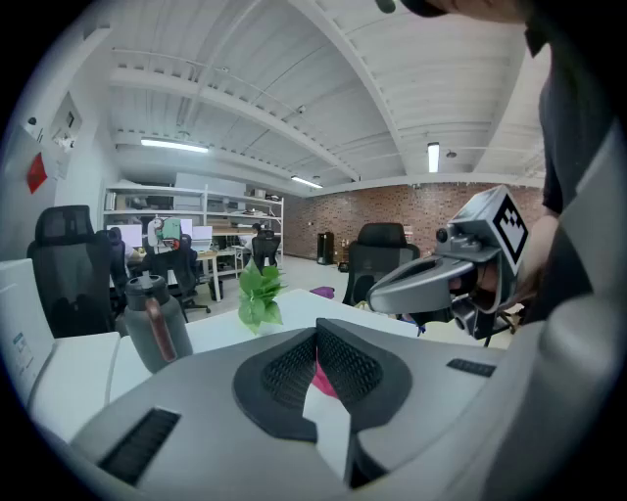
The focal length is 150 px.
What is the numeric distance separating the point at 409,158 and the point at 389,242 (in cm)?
313.7

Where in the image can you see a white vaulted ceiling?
[322, 89]

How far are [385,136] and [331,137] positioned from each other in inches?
40.96

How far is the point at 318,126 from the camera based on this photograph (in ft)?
7.13

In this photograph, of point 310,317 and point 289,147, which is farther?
point 289,147

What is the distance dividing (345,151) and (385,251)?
2.98 metres

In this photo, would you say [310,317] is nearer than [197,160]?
Yes

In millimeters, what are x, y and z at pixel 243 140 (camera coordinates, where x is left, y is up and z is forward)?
(1431, 2140, 2384)

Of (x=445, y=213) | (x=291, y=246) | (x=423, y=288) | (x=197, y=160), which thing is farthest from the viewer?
(x=291, y=246)

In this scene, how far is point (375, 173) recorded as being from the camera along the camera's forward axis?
4034mm

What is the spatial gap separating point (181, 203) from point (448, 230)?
5.55 meters

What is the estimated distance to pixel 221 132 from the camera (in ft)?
6.61

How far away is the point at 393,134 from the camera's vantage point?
192.1 centimetres

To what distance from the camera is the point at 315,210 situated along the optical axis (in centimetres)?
533.4

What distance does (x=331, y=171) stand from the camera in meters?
4.02

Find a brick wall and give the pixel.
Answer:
[392,207]

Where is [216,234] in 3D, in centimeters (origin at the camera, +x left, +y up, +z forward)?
(196.8, 26.7, 259.9)

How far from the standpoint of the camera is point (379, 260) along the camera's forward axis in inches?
39.69

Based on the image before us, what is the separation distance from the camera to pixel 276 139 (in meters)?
2.49
